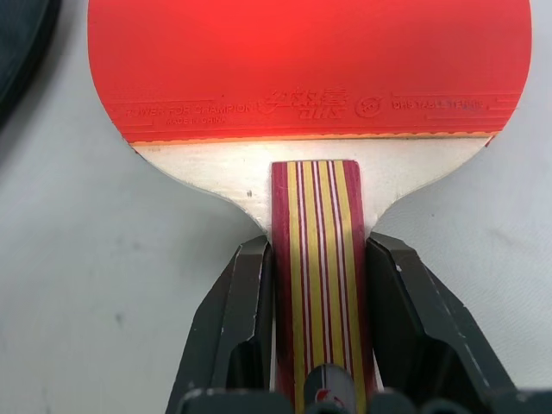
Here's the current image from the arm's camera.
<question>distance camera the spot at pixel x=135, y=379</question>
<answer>The camera is 10.3 cm from the spot at pixel x=135, y=379.</answer>
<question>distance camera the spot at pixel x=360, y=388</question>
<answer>The camera is 7.7 cm from the spot at pixel x=360, y=388.</answer>
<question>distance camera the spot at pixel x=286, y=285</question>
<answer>The camera is 8.2 cm from the spot at pixel x=286, y=285.</answer>
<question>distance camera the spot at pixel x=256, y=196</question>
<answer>The camera is 9.7 cm from the spot at pixel x=256, y=196.</answer>
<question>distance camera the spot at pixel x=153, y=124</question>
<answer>The camera is 10.1 cm from the spot at pixel x=153, y=124.</answer>
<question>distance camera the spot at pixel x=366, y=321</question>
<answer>The camera is 8.1 cm from the spot at pixel x=366, y=321.</answer>
